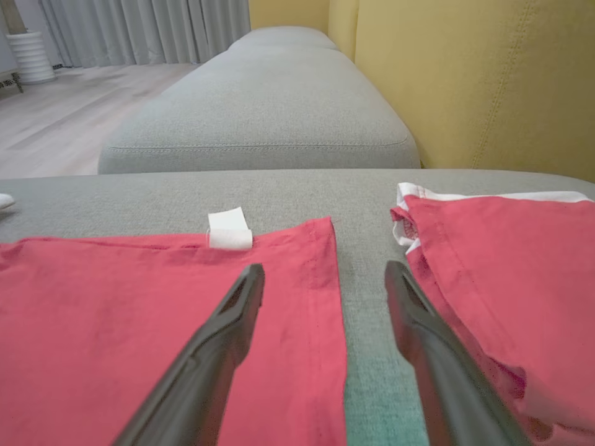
- the yellow backrest at (x=512, y=80) distance to camera: 38.9 cm
- the red cloth at (x=110, y=322)/point (x=116, y=14) farther from lens: point (x=116, y=14)
- distance from camera to point (x=332, y=33): 196.5 cm
- point (x=12, y=166) z-depth: 130.2 cm
- distance the yellow backrest at (x=512, y=80) to the red cloth at (x=110, y=322): 50.3 cm
